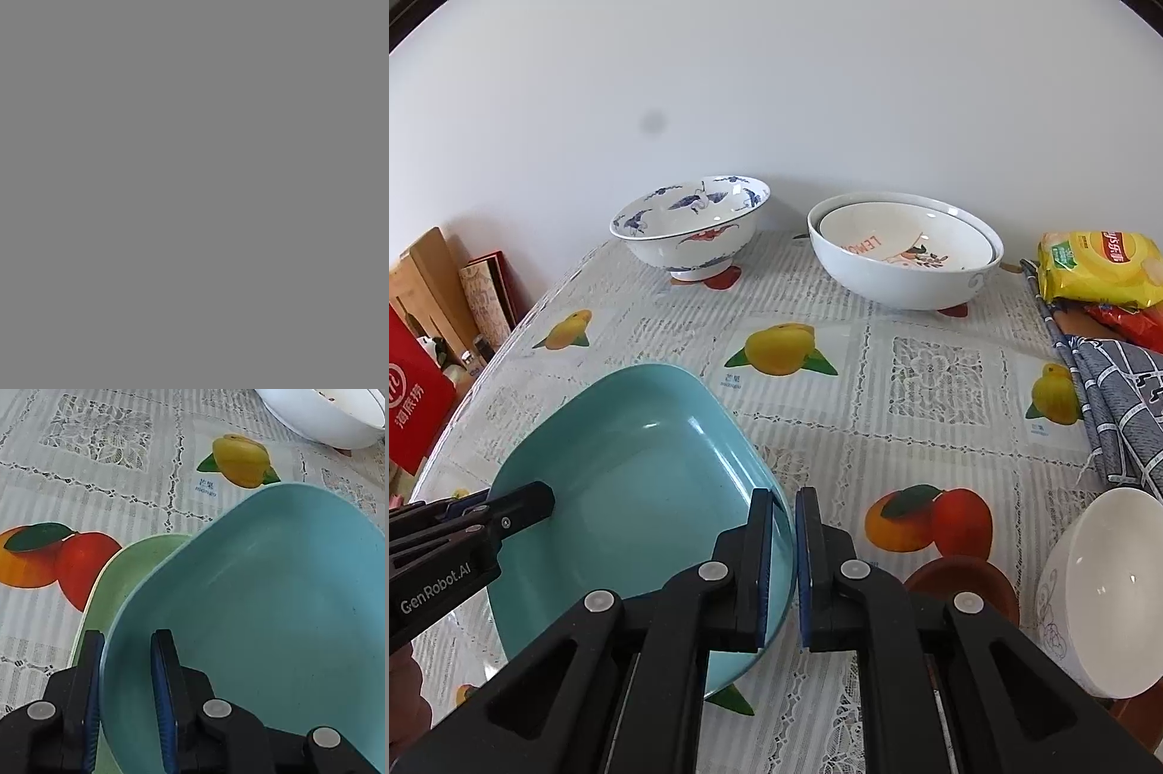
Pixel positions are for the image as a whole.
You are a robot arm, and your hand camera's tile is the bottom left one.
**Question:** Estimate depth: the pale green plate seen at [126, 571]. A rough figure will do.
**Answer:** 17 centimetres or so.

**Question:** What's the distance to the teal plate seen at [272, 610] from the camera position? A rough figure will do.
**Answer:** Its depth is about 15 centimetres.

**Question:** Please report the distance between the lens and the surface at [284, 439]. A rough figure will do.
**Answer:** The surface at [284, 439] sits about 34 centimetres away.

**Question:** Distance of the surface at [29, 492] from camera < 50 centimetres?
**Answer:** yes

**Question:** Identify whichever of the surface at [118, 561] and the surface at [175, 679] lies farther from the camera.
**Answer:** The surface at [118, 561].

**Question:** How far back from the lens is the surface at [323, 555]? A rough figure will do.
**Answer:** 16 centimetres or so.

**Question:** How far back from the lens is the surface at [57, 418]? A rough figure will do.
**Answer:** About 24 centimetres from the camera.

